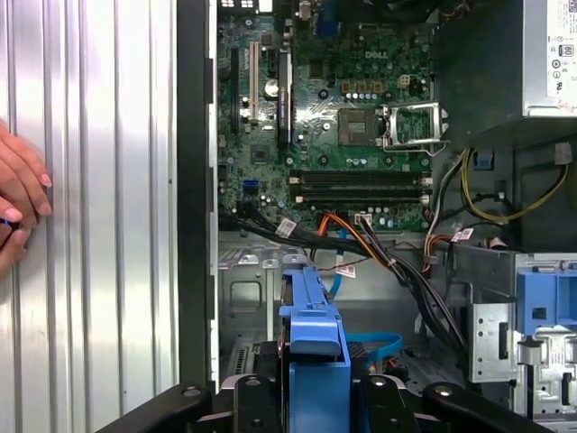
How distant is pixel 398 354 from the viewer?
0.432m

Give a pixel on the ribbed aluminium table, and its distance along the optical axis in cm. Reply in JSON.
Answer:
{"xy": [109, 225], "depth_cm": 41.9}

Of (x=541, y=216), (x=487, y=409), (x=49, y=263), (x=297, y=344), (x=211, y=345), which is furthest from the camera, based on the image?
(x=49, y=263)

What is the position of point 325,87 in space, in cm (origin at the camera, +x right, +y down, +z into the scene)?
(4.4, -15.2, 41.0)

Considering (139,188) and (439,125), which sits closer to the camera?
(439,125)

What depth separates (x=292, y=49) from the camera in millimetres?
406

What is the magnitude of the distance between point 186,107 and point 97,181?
0.761 feet

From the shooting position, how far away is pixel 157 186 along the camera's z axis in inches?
16.56

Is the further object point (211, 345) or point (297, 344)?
point (211, 345)

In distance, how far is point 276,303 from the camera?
16.58 inches

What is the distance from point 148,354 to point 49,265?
0.513ft

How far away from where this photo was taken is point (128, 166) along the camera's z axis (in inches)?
16.49

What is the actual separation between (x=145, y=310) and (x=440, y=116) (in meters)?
0.404

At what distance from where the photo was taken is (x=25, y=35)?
0.411 metres

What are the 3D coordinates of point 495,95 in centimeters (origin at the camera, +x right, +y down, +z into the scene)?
(18.1, -10.9, 30.7)

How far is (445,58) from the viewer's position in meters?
0.394

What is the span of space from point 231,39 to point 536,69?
11.83 inches

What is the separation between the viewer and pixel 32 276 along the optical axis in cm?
41.6
